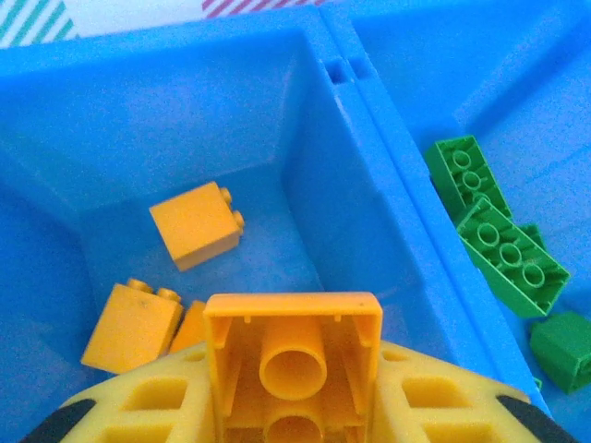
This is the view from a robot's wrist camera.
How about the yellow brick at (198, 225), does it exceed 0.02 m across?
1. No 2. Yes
2
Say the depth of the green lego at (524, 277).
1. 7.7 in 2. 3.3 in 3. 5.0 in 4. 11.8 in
1
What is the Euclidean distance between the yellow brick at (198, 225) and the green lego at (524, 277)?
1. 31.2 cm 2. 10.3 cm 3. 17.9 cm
3
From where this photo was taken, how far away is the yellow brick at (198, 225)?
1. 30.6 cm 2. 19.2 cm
2
